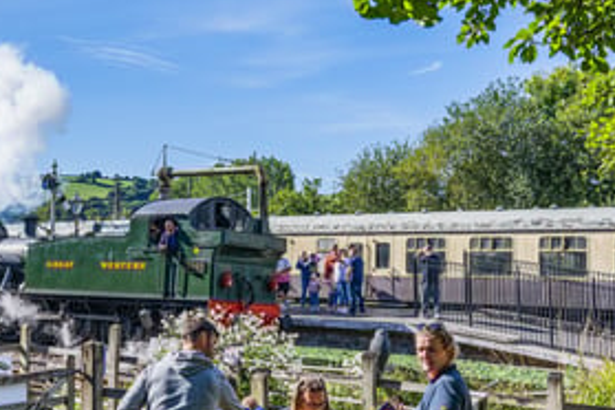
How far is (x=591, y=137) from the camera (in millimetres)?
12228

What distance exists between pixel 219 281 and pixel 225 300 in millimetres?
411

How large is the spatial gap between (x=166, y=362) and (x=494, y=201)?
4265cm

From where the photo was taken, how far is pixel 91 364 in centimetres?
910

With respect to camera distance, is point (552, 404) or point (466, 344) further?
point (466, 344)

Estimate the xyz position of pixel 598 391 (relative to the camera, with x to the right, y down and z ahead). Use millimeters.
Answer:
(2772, 1785, 9766)

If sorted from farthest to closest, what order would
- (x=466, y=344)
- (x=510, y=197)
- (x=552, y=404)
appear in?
(x=510, y=197)
(x=466, y=344)
(x=552, y=404)

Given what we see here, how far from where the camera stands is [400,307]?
84.6 ft

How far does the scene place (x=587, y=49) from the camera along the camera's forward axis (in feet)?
25.1

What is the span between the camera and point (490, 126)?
4712 centimetres

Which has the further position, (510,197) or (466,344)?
(510,197)

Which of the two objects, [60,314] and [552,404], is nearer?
[552,404]

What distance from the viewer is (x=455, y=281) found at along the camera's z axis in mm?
26381

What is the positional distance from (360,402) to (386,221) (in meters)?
18.8

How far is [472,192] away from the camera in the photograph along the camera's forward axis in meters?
47.3

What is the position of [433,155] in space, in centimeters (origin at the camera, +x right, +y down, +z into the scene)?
(613, -247, 4899)

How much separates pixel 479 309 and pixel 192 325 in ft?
65.5

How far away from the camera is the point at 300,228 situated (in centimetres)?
3065

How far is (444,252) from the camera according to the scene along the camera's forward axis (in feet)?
88.7

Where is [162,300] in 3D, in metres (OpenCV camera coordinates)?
(-2.83, 1.86, 18.74)

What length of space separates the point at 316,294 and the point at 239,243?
356 inches

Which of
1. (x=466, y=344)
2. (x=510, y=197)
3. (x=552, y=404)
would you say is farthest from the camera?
(x=510, y=197)

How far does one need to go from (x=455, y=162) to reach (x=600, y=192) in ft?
22.4
